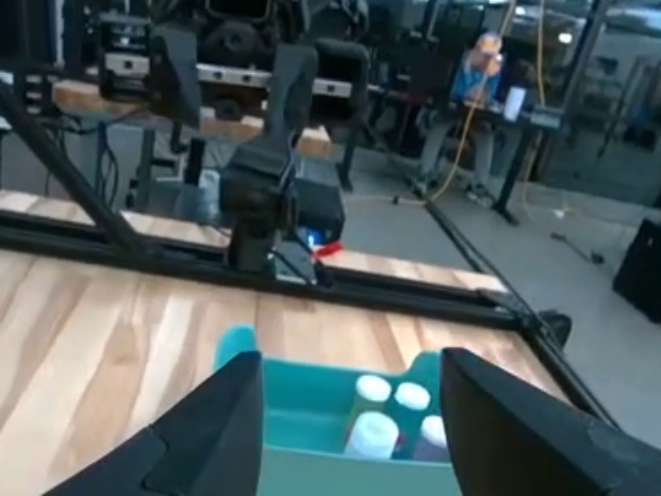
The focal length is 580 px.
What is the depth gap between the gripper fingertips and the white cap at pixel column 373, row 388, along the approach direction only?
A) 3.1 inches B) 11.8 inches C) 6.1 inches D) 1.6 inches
B
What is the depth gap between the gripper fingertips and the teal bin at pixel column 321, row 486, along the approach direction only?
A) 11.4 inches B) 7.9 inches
B
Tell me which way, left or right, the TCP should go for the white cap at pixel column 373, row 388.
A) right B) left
A
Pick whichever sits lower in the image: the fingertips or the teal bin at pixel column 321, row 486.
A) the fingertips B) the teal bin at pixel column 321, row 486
B
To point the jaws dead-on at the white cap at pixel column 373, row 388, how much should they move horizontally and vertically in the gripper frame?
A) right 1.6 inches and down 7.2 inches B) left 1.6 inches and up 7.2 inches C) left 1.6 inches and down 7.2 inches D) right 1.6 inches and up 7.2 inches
A
